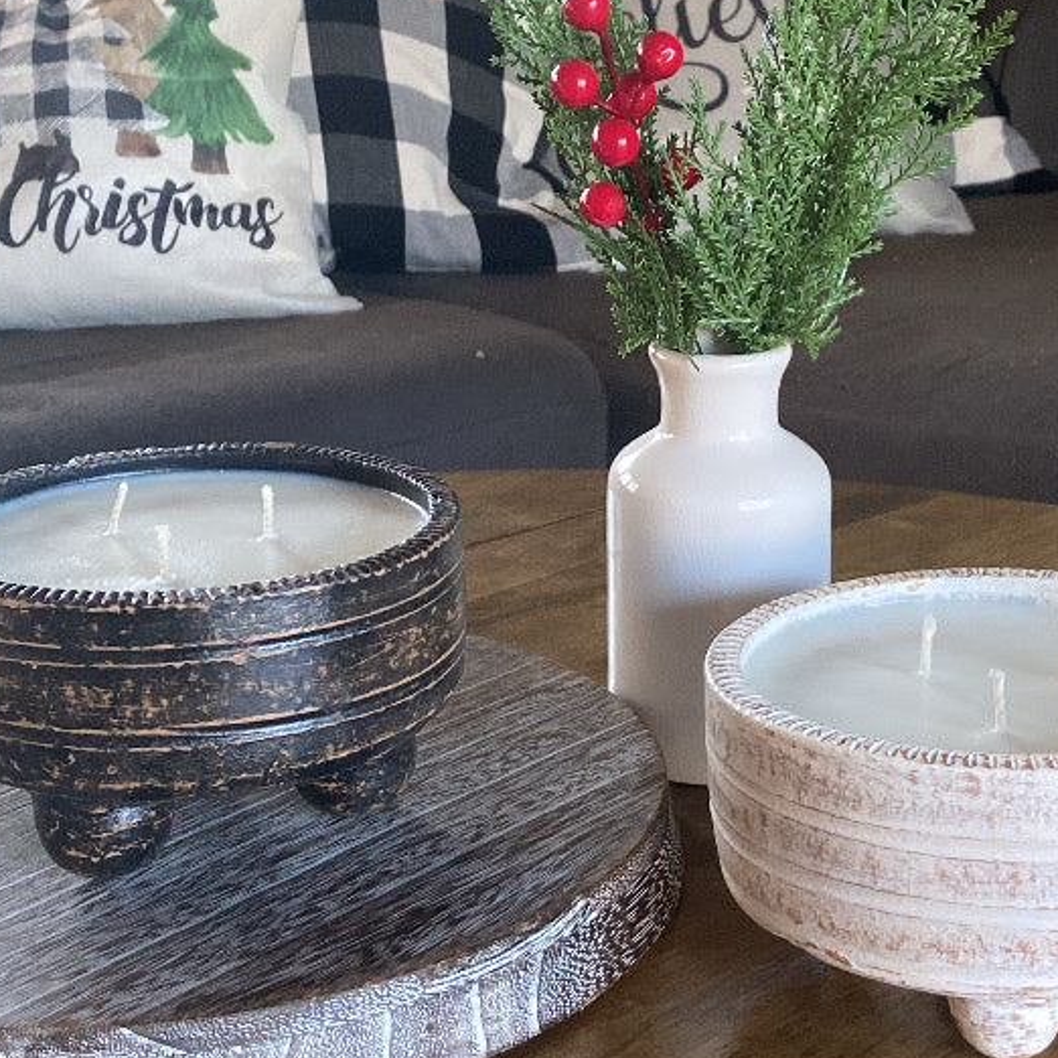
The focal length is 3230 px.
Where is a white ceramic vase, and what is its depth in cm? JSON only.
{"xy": [706, 532], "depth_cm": 116.8}
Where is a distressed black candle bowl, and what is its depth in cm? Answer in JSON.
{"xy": [189, 665], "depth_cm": 94.3}
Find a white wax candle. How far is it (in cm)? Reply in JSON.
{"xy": [996, 671], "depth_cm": 103.6}
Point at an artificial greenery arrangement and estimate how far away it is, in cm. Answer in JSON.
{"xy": [807, 71], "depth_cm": 109.8}
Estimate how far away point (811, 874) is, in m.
0.955
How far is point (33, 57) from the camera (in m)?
2.174
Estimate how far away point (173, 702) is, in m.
0.945
